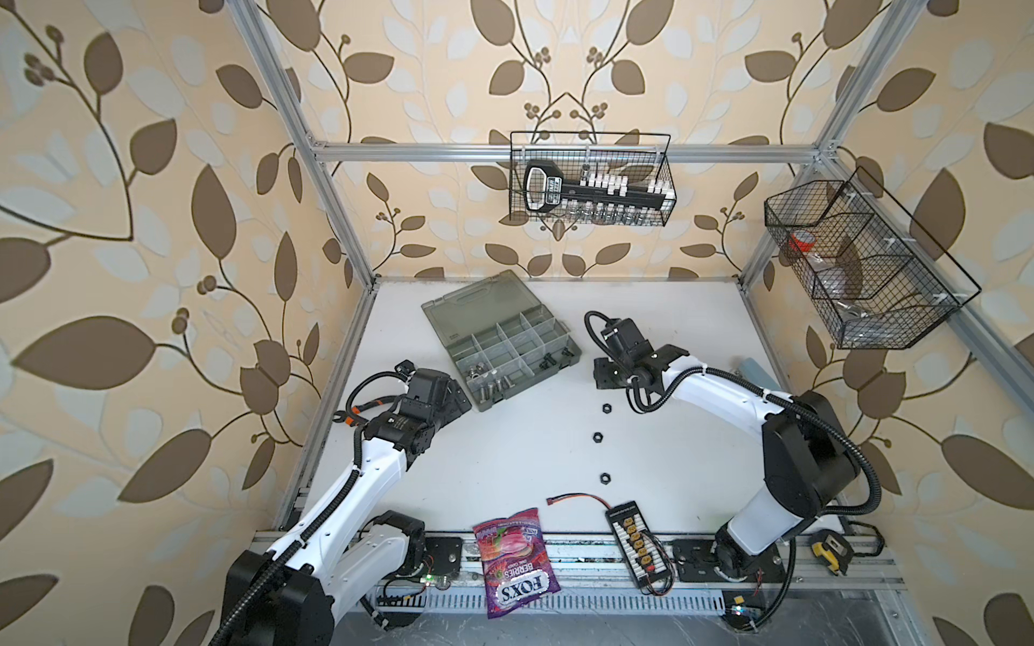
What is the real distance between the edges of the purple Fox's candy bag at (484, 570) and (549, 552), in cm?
12.2
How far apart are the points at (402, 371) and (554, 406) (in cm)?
39.9
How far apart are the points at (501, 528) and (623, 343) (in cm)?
43.1
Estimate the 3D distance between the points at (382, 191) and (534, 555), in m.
0.915
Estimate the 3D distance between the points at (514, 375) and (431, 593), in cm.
48.1
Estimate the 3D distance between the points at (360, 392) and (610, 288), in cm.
76.8
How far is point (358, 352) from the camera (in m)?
1.070
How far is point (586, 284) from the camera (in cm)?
123.2
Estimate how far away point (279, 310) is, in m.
0.867
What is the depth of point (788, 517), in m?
0.515
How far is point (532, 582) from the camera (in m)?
0.709
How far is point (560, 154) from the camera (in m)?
0.921
